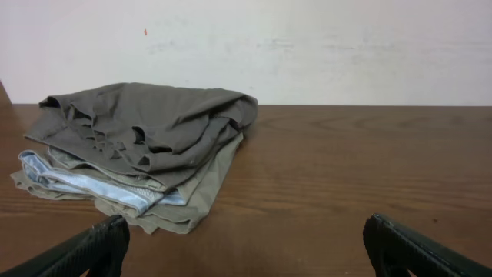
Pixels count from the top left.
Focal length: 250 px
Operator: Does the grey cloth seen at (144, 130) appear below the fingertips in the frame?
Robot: no
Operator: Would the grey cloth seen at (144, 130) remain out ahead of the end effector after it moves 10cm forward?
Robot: yes
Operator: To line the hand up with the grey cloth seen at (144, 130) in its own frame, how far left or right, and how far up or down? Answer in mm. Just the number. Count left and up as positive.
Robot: (125, -51)
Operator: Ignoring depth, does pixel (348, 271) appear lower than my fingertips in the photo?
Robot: yes
